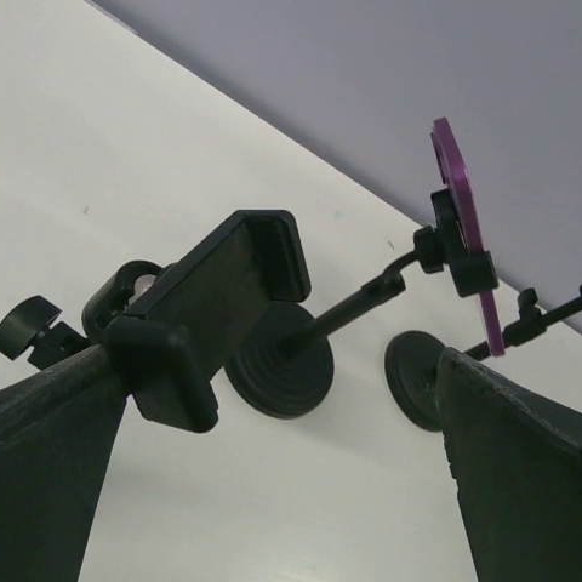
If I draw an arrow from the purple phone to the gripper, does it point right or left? left
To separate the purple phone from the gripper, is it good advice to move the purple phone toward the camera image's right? yes
